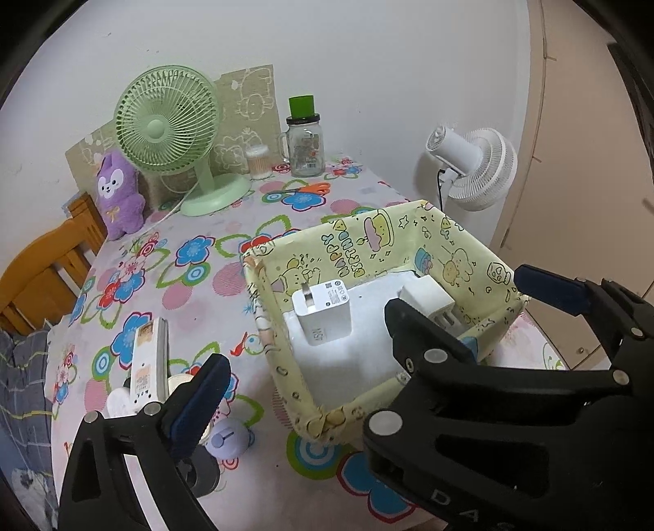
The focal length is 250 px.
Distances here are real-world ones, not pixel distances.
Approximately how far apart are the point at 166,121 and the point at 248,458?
46.3 cm

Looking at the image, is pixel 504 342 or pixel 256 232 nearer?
pixel 504 342

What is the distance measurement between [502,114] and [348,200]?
0.905 metres

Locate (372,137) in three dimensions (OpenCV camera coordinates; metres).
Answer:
(0.128, -0.436, 0.641)

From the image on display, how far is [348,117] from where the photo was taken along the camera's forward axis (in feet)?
1.890

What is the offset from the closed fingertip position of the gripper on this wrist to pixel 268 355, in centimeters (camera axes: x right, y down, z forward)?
(-3.5, 0.5, 0.5)

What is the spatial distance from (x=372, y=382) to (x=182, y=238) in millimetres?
408

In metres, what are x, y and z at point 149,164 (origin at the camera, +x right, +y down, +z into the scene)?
(-0.322, -0.217, 0.325)

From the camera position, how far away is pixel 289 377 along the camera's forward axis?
5.09 inches

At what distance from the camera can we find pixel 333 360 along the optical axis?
9.01 inches

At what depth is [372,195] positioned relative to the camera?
17.66 inches

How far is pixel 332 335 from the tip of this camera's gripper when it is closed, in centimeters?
10.2

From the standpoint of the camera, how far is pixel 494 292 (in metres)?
0.185

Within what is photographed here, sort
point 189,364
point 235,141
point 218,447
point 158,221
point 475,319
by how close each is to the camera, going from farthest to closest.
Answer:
point 235,141
point 158,221
point 189,364
point 475,319
point 218,447

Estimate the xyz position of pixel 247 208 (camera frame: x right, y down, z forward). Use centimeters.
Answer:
(-15.8, -15.0, 45.3)

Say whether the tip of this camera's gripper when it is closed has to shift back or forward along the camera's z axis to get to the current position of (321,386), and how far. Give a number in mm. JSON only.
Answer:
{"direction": "forward", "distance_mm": 83}

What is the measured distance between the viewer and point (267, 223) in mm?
408

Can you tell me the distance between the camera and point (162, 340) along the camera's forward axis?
242mm

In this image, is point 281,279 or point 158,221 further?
point 158,221

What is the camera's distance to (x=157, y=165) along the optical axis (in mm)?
334

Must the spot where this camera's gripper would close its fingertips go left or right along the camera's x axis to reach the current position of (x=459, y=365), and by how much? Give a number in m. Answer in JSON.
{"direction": "right", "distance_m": 0.038}

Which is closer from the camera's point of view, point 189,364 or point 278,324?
point 278,324

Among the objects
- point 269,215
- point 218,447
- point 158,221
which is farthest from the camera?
point 158,221

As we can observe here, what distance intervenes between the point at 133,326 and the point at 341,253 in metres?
0.305

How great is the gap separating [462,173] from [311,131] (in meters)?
0.464

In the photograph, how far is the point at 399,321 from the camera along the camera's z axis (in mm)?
98

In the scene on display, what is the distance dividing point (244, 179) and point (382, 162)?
1.434 ft
